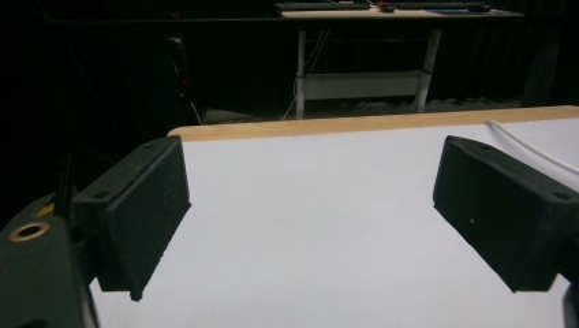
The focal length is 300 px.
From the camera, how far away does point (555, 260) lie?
0.07 meters

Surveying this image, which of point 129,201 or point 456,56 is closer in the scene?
point 129,201

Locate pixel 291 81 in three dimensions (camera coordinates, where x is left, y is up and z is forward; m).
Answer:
(-0.013, 0.591, 2.114)

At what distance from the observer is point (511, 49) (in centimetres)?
242.6

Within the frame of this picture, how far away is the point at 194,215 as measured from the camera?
294mm

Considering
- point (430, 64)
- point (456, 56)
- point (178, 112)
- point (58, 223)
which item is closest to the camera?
point (58, 223)

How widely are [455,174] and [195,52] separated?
6.944 feet

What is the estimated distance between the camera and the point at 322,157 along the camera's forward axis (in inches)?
15.43

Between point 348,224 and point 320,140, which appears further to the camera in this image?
point 320,140

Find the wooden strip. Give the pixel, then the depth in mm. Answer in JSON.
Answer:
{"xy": [369, 123], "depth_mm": 501}

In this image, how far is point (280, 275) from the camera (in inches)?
9.22

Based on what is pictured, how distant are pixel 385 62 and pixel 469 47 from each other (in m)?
0.81

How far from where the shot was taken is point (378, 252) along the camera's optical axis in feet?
0.83

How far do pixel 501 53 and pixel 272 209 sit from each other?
2.94 metres

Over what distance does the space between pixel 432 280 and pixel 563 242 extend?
18.3 centimetres

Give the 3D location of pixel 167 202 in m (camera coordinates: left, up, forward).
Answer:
(0.036, -0.011, 0.088)

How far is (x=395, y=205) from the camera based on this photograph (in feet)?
1.01

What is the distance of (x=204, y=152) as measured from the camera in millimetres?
404
